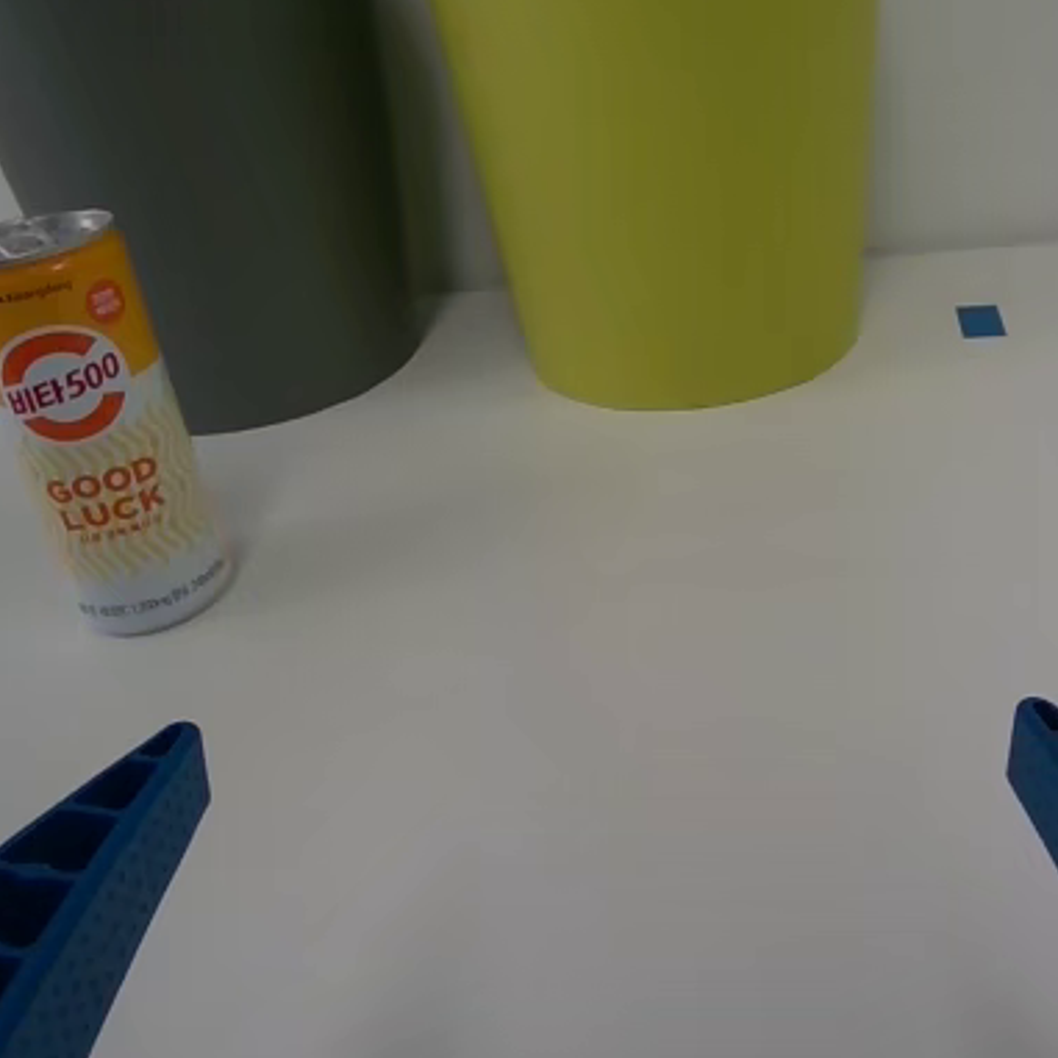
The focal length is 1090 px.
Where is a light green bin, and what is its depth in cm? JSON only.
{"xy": [659, 79], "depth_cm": 39.4}
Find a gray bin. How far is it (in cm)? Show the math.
Pixel: (209, 179)
Endpoints: (8, 184), (393, 129)
Size in pixels = √((393 − 8)² + (184 − 129)²) = 389 px
Real size ≈ 16.8 cm
Depth = focal length × real size ÷ size in pixels = 1090 × 16.8 ÷ 389 = 47.1 cm
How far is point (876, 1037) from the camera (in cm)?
21.0
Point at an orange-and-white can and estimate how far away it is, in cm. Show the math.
Pixel: (87, 423)
Endpoints: (18, 220), (158, 630)
Size in pixels = √((158 − 18)² + (630 − 220)²) = 433 px
Real size ≈ 14.1 cm
Depth = focal length × real size ÷ size in pixels = 1090 × 14.1 ÷ 433 = 35.5 cm
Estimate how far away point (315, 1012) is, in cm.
23.1
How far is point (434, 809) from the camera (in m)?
0.279
